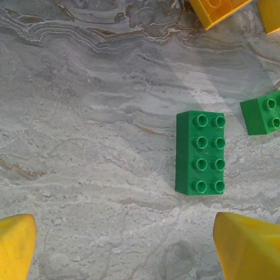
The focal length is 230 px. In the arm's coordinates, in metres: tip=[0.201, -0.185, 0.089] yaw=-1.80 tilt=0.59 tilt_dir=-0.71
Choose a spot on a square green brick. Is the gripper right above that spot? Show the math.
Square green brick: pixel (275, 110)
Spot straight below the gripper: (92, 196)
Gap right in the image: about 0.153 m
Gap up in the image: about 0.067 m
Image right, in the arm's axes = (cos(yaw), sin(yaw)) = (cos(-1.80), sin(-1.80)) = (-0.227, -0.974)
Image up, in the arm's axes = (-sin(yaw), cos(yaw)) = (0.974, -0.227)
Move = gap right * image right + gap up * image up = 0.153 * (-0.227, -0.974) + 0.067 * (0.974, -0.227) = (0.031, -0.164) m
New position = tip + move = (0.201, -0.185) + (0.031, -0.164) = (0.232, -0.349) m
Length of the move = sqrt(0.031^2 + (-0.164)^2) = 0.167 m
Lined up (within 0.02 m)? 0.167 >= 0.02, so no
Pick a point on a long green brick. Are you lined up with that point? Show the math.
Long green brick: pixel (200, 153)
Spot straight below the gripper: (92, 196)
Gap right in the image: about 0.078 m
Gap up in the image: about 0.032 m
Image right, in the arm's axes = (cos(yaw), sin(yaw)) = (cos(-1.80), sin(-1.80)) = (-0.227, -0.974)
Image up, in the arm's axes = (-sin(yaw), cos(yaw)) = (0.974, -0.227)
Move = gap right * image right + gap up * image up = 0.078 * (-0.227, -0.974) + 0.032 * (0.974, -0.227) = (0.013, -0.083) m
New position = tip + move = (0.201, -0.185) + (0.013, -0.083) = (0.214, -0.268) m
Length of the move = sqrt(0.013^2 + (-0.083)^2) = 0.084 m
Lined up (within 0.02 m)? 0.084 >= 0.02, so no
